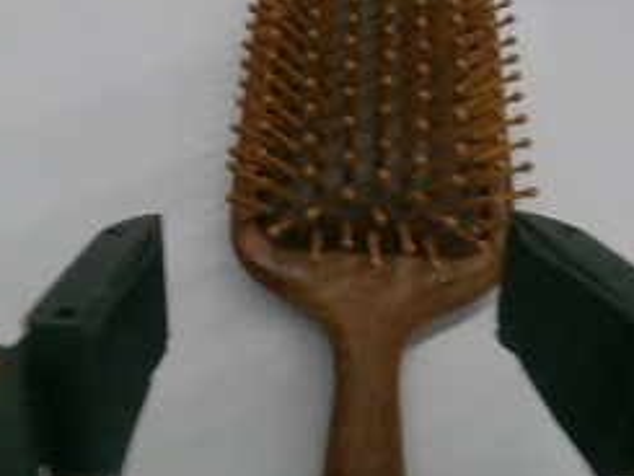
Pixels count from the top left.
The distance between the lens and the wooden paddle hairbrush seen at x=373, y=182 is 0.156 meters.
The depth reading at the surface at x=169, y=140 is 0.189 meters.
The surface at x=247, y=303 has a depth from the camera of 0.168 meters.
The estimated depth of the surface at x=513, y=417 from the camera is 0.158 meters.
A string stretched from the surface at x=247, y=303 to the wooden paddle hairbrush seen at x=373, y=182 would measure 0.052 meters.
